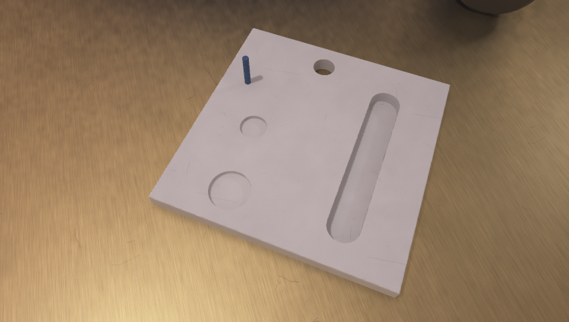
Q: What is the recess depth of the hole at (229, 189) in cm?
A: 0.3
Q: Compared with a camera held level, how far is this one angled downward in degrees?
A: 60
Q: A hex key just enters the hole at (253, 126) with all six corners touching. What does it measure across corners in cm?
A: 2.0
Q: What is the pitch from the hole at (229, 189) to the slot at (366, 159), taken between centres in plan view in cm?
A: 9.5
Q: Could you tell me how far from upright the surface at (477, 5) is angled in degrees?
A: 1
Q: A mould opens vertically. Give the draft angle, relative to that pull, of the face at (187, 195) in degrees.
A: 90
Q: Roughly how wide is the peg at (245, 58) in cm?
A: 0.5
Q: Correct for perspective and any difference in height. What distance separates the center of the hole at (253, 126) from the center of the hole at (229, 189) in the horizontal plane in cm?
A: 5.2
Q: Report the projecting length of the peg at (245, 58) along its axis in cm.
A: 2.6
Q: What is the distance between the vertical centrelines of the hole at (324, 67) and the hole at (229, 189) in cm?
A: 12.7
